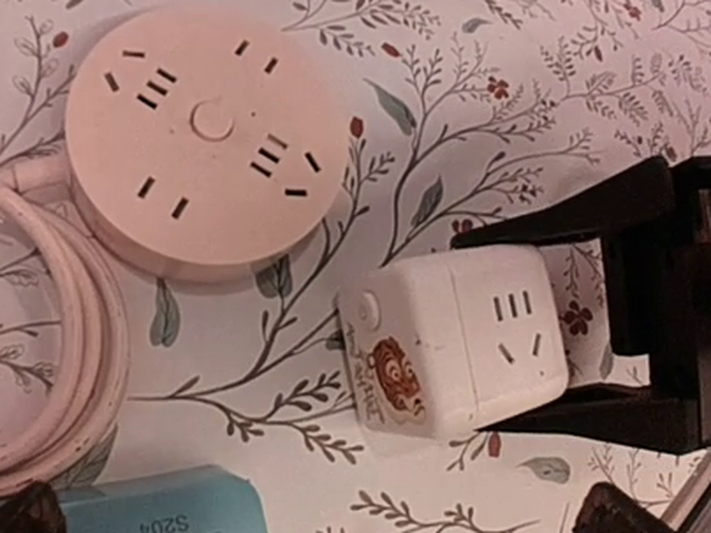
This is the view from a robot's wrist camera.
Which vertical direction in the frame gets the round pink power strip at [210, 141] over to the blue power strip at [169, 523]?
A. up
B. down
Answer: B
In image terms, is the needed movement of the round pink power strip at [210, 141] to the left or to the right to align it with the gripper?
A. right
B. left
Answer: A
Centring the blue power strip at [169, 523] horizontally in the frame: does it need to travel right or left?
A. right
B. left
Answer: A
